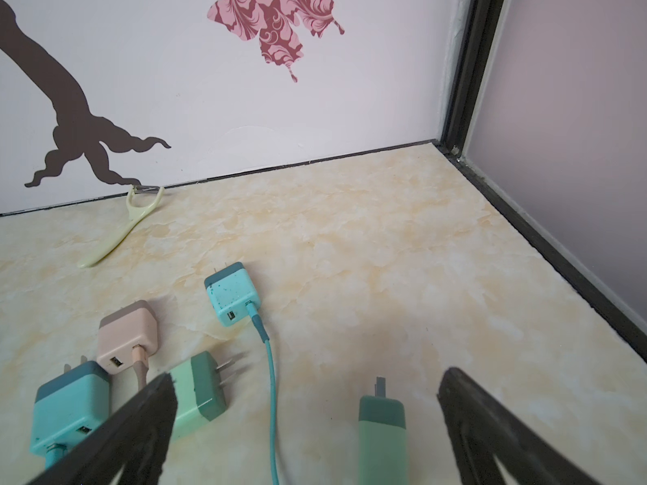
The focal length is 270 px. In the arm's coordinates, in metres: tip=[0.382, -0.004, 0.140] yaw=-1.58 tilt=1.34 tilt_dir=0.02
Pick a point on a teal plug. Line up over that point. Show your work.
Teal plug: pixel (73, 399)
Spot straight below the gripper: (330, 473)
Gap right in the picture ≈ -0.187 m
Gap up in the picture ≈ 0.042 m
Picture right, in the arm's axes = (cos(yaw), sin(yaw)) = (cos(-1.58), sin(-1.58)) = (-0.009, -1.000)
Picture up, in the arm's axes = (-sin(yaw), cos(yaw)) = (1.000, -0.009)
Move = gap right × picture right + gap up × picture up = -0.187 × (-0.009, -1.000) + 0.042 × (1.000, -0.009) = (0.044, 0.187) m
Target = tip + move = (0.382, -0.004) + (0.044, 0.187) = (0.426, 0.183) m
Distance to move = √(0.044² + 0.187²) = 0.192 m
Lined up already (within 0.02 m)? 0.192 ≥ 0.02, so no
